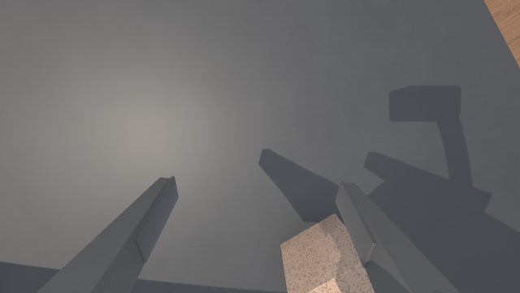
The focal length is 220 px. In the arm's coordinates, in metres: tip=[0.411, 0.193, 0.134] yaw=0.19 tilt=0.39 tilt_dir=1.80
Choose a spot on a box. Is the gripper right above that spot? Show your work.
Box: at (324, 260)
Spot straight below the gripper: (259, 160)
Offset right in the image ≈ 0.053 m
Offset up in the image ≈ -0.067 m
Image right, in the arm's axes = (cos(yaw), sin(yaw)) = (cos(0.19), sin(0.19)) = (0.982, 0.189)
Image up, in the arm's axes = (-sin(yaw), cos(yaw)) = (-0.189, 0.982)
Move = offset right × image right + offset up × image up = 0.053 × (0.982, 0.189) + (-0.067) × (-0.189, 0.982) = (0.065, -0.056) m
New position = tip + move = (0.411, 0.193) + (0.065, -0.056) = (0.476, 0.137) m
Length of the move = √(0.065² + (-0.056)²) = 0.086 m
Lined up (within 0.02 m)? 0.086 ≥ 0.02, so no
